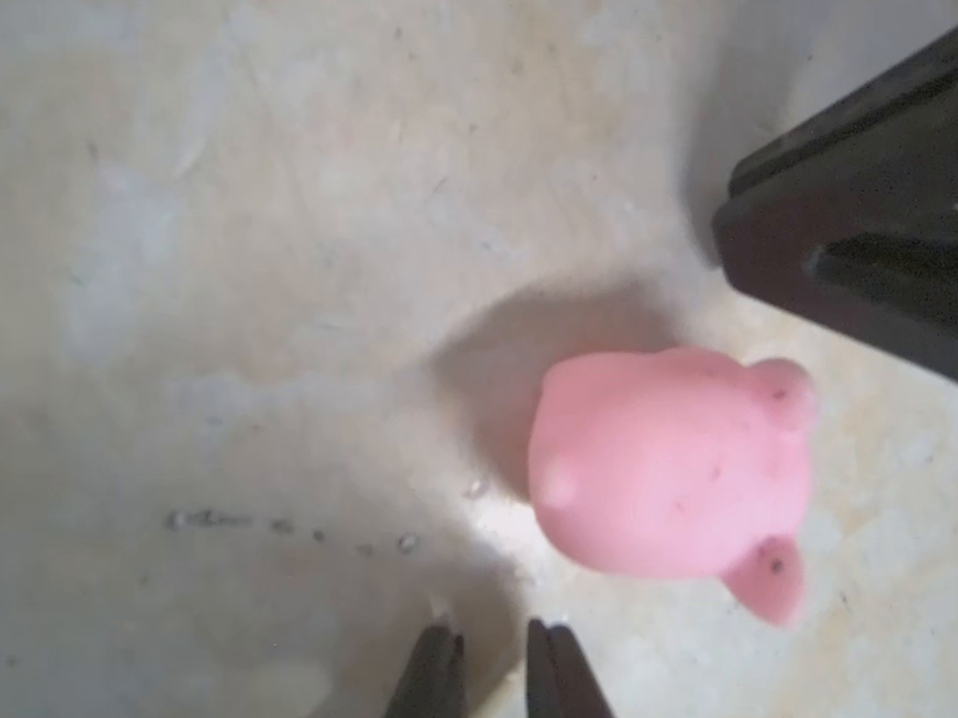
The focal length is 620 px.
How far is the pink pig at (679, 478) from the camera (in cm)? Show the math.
Actual size ≈ 3.6 cm
Edges: (528, 459), (809, 495)
Apparent size = √((809 - 528)² + (495 - 459)²) = 283 px
Distance from the camera = focal length × actual size / apparent size = 620 × 3.6 / 283 = 7.9 cm
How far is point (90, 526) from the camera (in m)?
0.076
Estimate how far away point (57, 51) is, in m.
0.072
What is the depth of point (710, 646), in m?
0.111
